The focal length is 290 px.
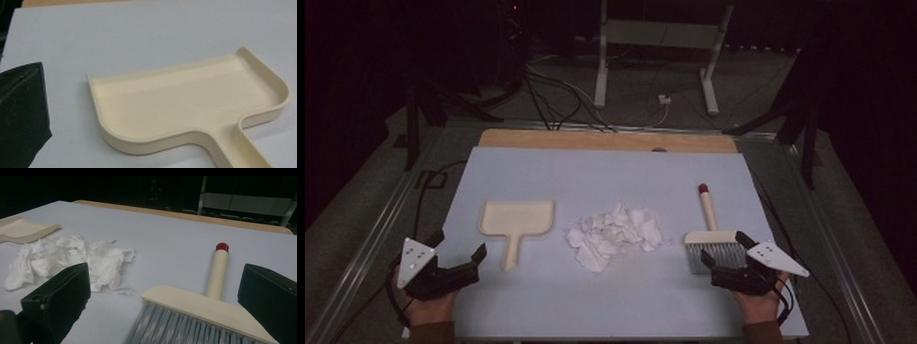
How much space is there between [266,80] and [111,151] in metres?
0.17

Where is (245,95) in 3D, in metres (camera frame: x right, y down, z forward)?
(0.094, 0.011, 0.273)

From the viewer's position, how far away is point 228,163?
0.19 m

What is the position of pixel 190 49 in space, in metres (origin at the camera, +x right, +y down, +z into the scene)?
(0.050, -0.042, 0.336)

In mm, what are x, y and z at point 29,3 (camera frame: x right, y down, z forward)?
(-199, -135, 474)

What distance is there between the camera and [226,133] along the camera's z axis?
23.6 centimetres

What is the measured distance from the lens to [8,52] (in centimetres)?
32.2

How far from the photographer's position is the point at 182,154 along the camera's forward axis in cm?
22.1

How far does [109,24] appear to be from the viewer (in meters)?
0.38

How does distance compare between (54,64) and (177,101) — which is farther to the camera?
(54,64)

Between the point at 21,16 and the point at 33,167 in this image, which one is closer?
the point at 33,167

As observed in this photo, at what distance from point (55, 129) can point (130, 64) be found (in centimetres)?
10.7

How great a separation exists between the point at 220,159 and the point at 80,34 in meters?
0.23

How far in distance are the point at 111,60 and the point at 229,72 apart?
0.420ft

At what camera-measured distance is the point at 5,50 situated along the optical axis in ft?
1.07

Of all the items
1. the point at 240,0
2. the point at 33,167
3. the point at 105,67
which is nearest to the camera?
the point at 33,167

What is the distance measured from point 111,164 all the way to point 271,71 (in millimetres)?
177

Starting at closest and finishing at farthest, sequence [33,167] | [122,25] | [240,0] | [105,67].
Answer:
[33,167], [105,67], [122,25], [240,0]

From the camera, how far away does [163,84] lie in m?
0.28

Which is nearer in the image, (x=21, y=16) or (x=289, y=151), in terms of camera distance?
(x=289, y=151)

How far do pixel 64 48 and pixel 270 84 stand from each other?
8.99 inches

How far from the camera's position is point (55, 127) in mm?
238

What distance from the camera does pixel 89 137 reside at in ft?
0.76
